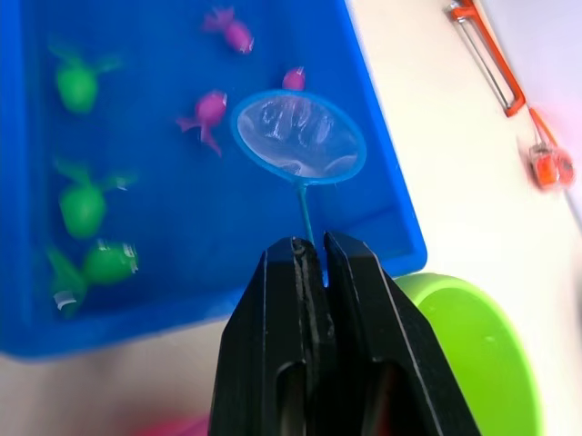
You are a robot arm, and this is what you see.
The pink fish at [211, 108] is how far from the camera in cm? Leave out the unit.
Answer: 21.4
Give me the depth of the point at [413, 269]. (Unit: cm) Leave out the unit.
Answer: 18.8
Checking: how far is the point at [406, 253] from my camera right now in cm? Leave out the unit.
Answer: 19.3
